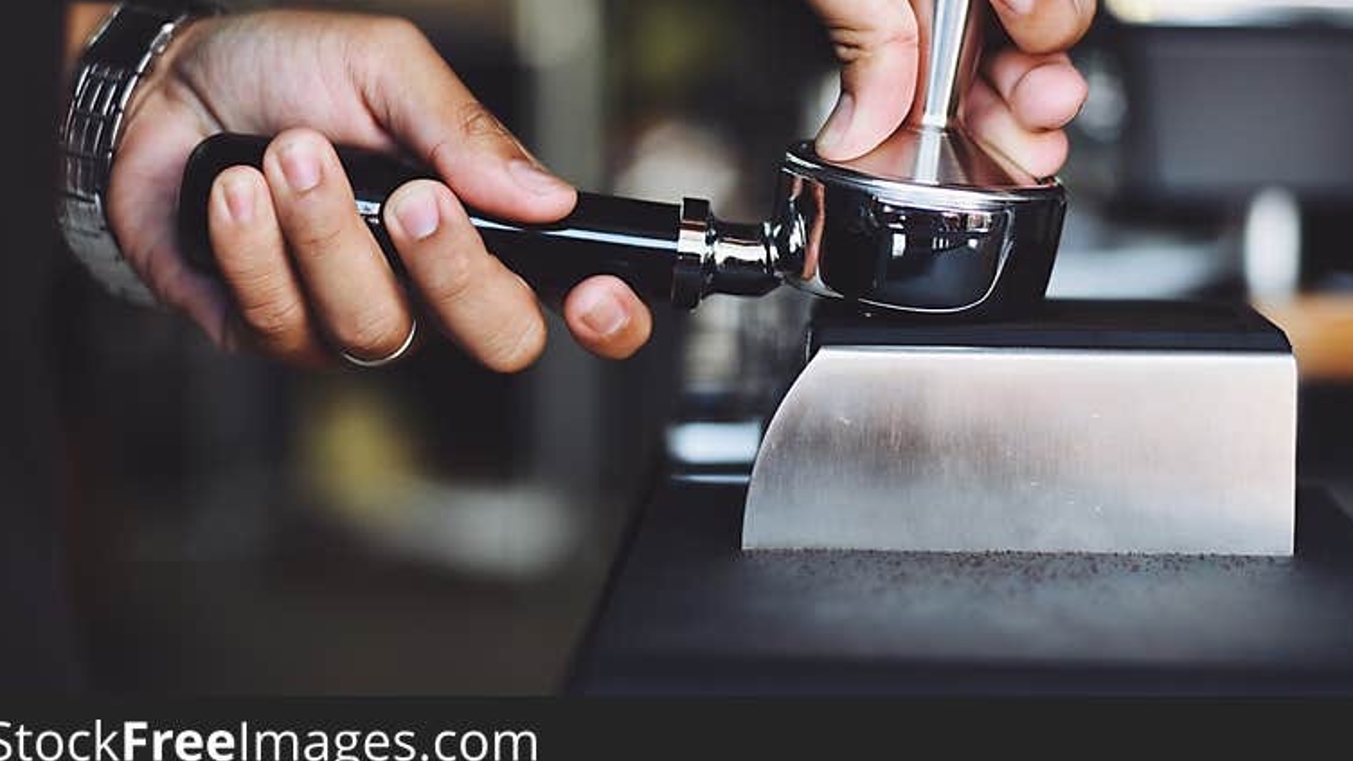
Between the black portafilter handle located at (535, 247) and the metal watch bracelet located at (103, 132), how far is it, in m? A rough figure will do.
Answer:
~0.15 m
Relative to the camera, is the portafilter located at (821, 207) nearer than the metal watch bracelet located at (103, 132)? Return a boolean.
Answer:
true
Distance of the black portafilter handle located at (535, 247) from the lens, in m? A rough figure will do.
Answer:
~0.57 m
